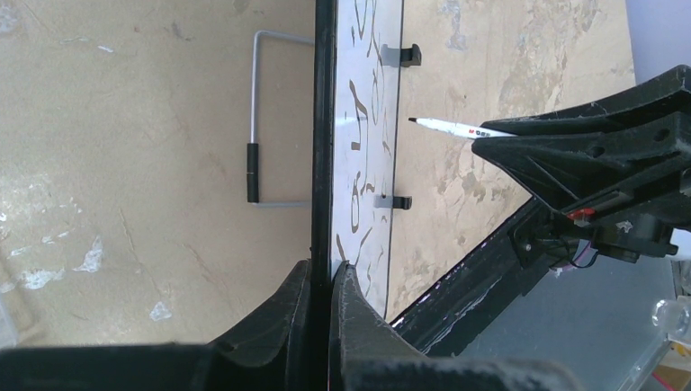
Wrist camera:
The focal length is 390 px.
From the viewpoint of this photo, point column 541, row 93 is 21.1 inches away.
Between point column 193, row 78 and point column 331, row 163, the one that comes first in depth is point column 331, row 163.
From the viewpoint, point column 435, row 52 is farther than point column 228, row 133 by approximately 3.9 inches.
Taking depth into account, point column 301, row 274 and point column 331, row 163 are 1.5 inches apart.
